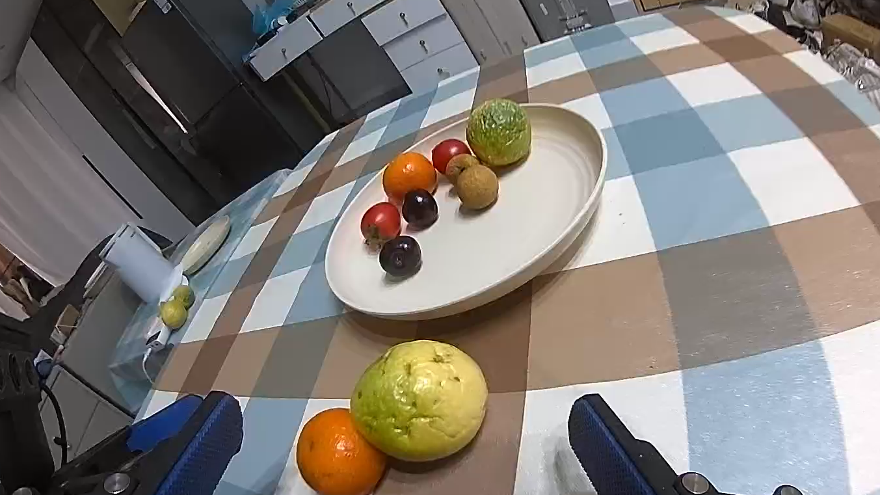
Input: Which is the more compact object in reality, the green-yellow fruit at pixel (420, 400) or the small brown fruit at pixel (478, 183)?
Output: small brown fruit
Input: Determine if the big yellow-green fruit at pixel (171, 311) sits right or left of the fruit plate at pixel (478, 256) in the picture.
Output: left
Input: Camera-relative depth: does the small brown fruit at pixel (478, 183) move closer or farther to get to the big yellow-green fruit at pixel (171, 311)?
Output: farther
